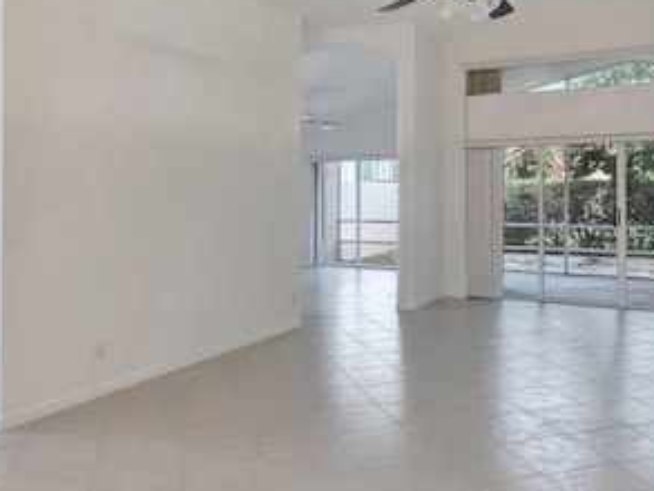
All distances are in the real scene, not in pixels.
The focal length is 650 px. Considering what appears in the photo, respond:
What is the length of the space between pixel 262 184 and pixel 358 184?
695cm

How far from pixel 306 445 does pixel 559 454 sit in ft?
4.37

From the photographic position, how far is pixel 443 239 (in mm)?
8480

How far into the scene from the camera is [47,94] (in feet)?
13.2

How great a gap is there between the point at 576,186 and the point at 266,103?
423cm

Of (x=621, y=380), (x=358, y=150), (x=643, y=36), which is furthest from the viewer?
(x=358, y=150)

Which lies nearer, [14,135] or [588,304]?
[14,135]

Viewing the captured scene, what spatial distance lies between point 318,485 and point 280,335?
10.6ft

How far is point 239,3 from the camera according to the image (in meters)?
5.61

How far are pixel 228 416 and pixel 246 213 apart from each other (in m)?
2.24

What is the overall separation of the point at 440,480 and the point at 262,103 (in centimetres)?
394

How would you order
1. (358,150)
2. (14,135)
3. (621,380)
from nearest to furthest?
(14,135) → (621,380) → (358,150)

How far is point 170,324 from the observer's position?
5.06 meters

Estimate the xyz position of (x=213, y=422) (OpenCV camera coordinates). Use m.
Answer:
(-0.66, 1.04, 3.98)

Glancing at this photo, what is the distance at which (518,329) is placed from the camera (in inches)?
257

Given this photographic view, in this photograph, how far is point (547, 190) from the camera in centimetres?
820

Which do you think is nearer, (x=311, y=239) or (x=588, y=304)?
(x=588, y=304)

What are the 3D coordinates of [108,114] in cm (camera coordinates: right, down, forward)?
(-147, -90, 443)

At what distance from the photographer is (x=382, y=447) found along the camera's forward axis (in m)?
3.55

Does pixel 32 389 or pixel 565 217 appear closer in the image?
pixel 32 389

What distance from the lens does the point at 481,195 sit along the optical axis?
836 centimetres

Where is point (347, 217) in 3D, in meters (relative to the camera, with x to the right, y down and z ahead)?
(0.43, -0.59, 13.04)

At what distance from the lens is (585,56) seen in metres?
7.37
